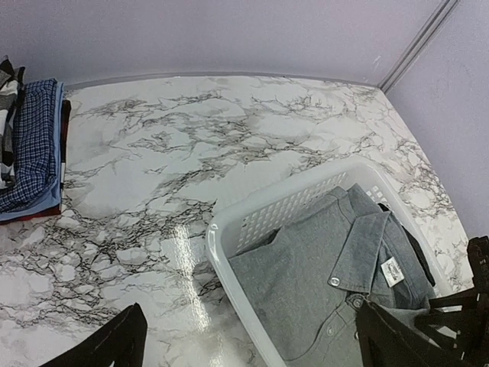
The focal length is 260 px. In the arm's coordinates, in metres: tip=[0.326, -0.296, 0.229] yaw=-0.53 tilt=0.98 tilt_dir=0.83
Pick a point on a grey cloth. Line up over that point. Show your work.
Grey cloth: at (304, 282)
Where the gripper would land: (199, 322)
Error right in the picture ≈ 0.102 m
Error up in the picture ≈ 0.041 m
Picture right, in the arm's axes = (cos(yaw), sin(yaw)) = (cos(-0.53), sin(-0.53)) = (0.863, -0.506)
Picture up, in the arm's axes = (-sin(yaw), cos(yaw)) = (0.506, 0.863)
Move = error right · picture right + error up · picture up = 0.102 · (0.863, -0.506) + 0.041 · (0.506, 0.863) = (0.109, -0.016) m
Goal = tip + move = (0.326, -0.296) + (0.109, -0.016) = (0.435, -0.312) m
Distance to move = √(0.109² + (-0.016)²) = 0.110 m
Already lined up (within 0.02 m)? 0.110 ≥ 0.02, so no
